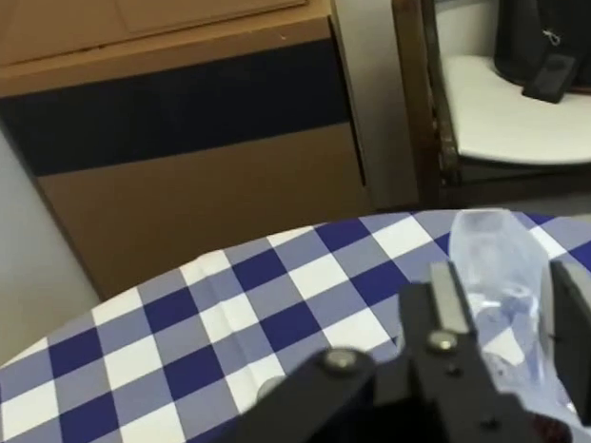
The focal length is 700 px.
Is the surface at (412, 390) or is the surface at (83, 65) the farther one from the camera? Format: JSON
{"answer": "surface at (83, 65)"}
How far is the surface at (184, 397) from me, looking through this camera? [cm] Format: JSON
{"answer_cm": 58.3}
Distance between the surface at (184, 397) and the surface at (472, 281) please
[cm] Format: JSON
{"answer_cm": 45.1}
How far is it from the surface at (19, 73) over to the surface at (267, 174)? [cm] Format: JSON
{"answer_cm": 42.5}
11 centimeters — is the surface at (472, 281) closer than that to the camera? Format: JSON
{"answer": false}
